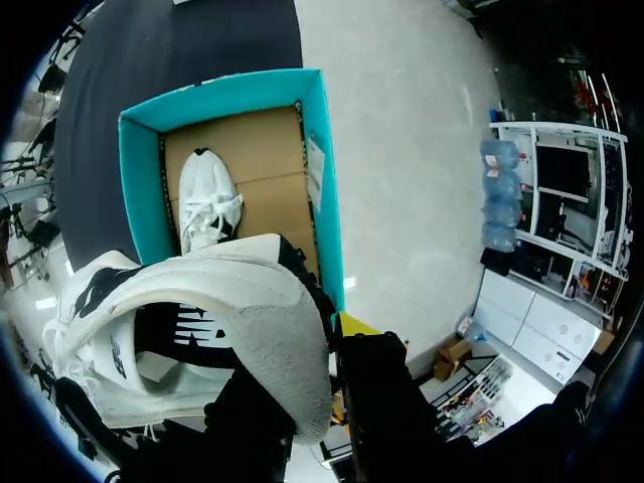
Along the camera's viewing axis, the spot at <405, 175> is 53.7 in out.
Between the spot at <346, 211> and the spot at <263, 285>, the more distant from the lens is the spot at <346, 211>.
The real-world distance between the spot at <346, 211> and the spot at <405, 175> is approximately 20.0 in.
